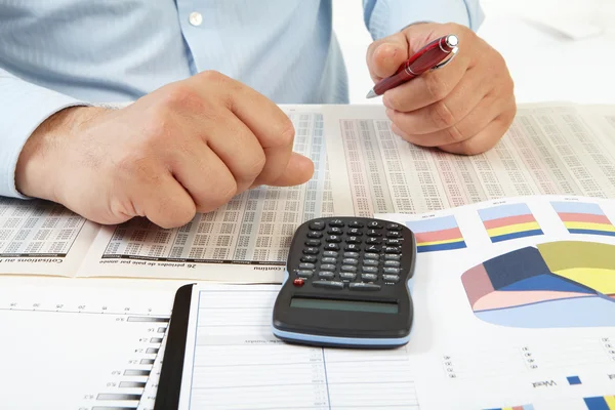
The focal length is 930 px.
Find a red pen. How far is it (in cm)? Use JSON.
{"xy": [420, 64], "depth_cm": 69.2}
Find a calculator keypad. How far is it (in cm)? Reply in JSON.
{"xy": [352, 254], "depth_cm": 59.3}
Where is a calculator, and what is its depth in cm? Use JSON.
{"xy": [347, 284], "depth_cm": 56.7}
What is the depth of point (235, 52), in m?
0.85
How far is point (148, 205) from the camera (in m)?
0.61
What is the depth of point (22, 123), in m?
0.66
